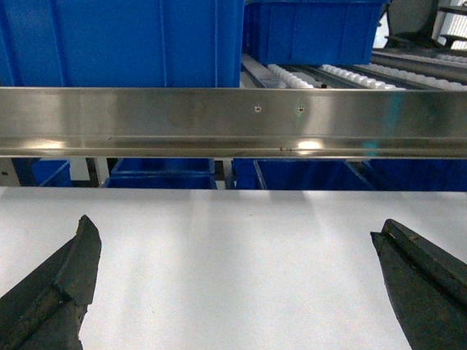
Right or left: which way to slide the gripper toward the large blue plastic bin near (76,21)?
Left.
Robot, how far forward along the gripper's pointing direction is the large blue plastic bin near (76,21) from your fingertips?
Approx. 37 centimeters.
